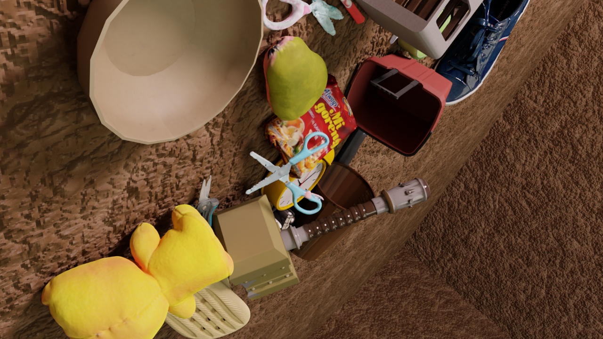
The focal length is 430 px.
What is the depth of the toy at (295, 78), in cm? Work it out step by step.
Edge pixels: (292, 36), (292, 120)
Actual size: about 9.7 cm
Apparent size = 120 - 36 = 84 px
Distance = focal length * actual size / apparent size = 430 * 9.7 / 84 = 49.7 cm
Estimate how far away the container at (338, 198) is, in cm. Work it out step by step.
Edge pixels: (357, 171), (298, 256)
Actual size: about 20.1 cm
Apparent size = sqrt((357 - 298)^2 + (256 - 171)^2) = 103 px
Distance = focal length * actual size / apparent size = 430 * 20.1 / 103 = 83.9 cm
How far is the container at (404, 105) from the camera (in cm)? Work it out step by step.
Edge pixels: (353, 77), (438, 122)
Actual size: about 14.7 cm
Apparent size = sqrt((438 - 353)^2 + (122 - 77)^2) = 96 px
Distance = focal length * actual size / apparent size = 430 * 14.7 / 96 = 65.8 cm
